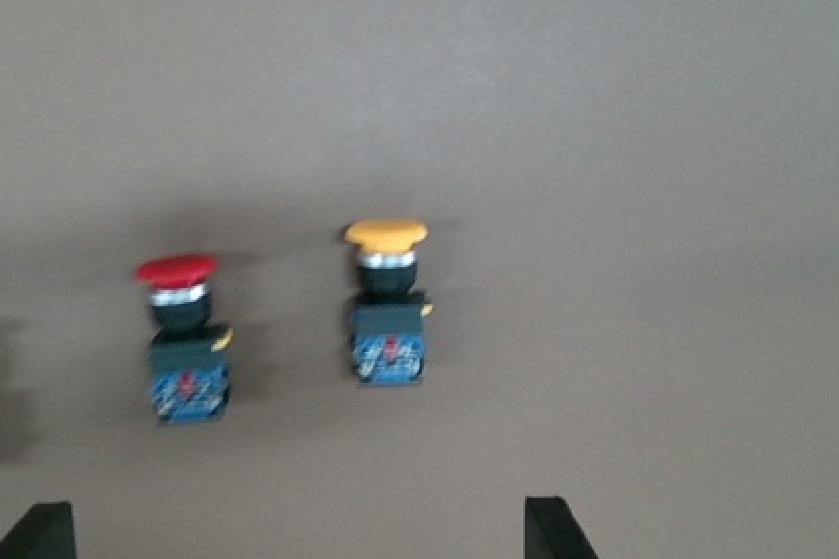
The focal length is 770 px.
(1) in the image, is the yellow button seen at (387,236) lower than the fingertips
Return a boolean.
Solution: false
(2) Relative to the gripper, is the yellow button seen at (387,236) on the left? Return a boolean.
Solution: false
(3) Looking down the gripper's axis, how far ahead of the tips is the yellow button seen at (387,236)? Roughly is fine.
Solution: approx. 9 in
